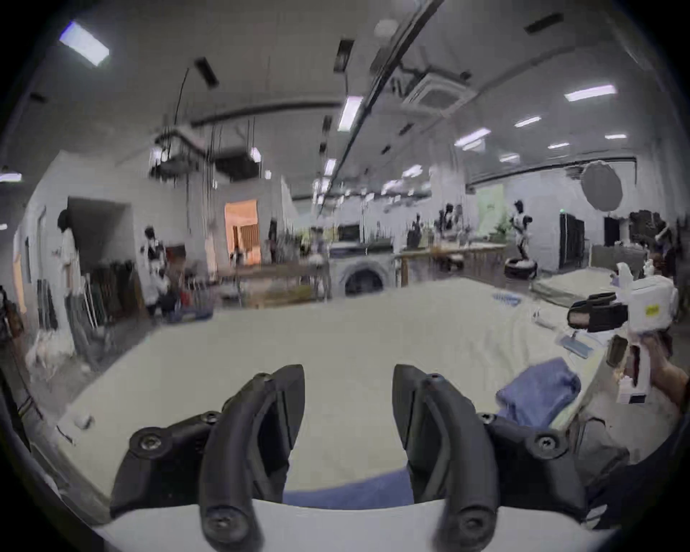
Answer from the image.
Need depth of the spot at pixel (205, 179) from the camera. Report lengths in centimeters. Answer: Its depth is about 484.9 centimeters.
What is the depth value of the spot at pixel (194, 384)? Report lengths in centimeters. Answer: Somewhere near 43.8 centimeters.
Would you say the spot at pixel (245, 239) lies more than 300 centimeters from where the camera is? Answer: Yes.
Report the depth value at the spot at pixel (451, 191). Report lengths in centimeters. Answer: Close to 618.1 centimeters.
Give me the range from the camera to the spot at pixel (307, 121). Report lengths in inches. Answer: Its depth is about 231.9 inches.
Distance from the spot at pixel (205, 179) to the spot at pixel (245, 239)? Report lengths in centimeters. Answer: They're about 237.6 centimeters apart.
